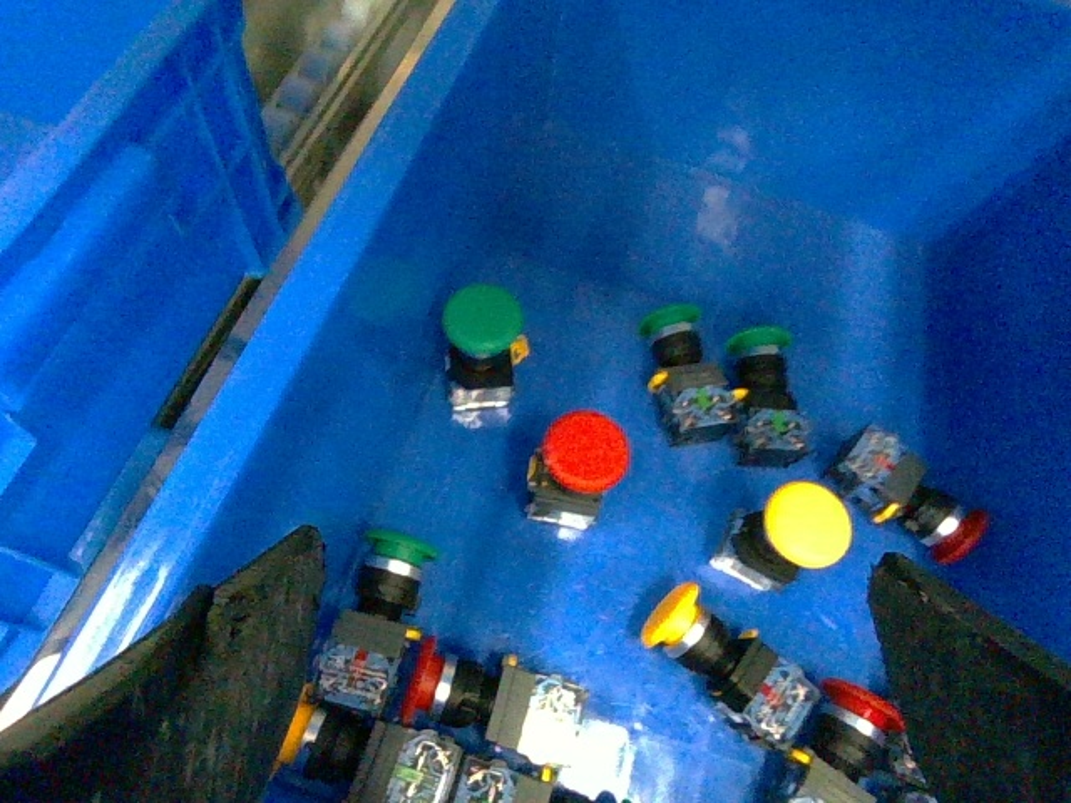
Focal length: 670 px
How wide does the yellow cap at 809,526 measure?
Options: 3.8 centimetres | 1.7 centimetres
3.8 centimetres

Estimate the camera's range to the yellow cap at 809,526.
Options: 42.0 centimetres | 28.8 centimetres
28.8 centimetres

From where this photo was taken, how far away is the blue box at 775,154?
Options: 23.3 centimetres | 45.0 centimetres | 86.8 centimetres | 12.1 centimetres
45.0 centimetres

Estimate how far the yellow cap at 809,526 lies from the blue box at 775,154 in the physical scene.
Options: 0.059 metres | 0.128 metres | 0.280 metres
0.280 metres

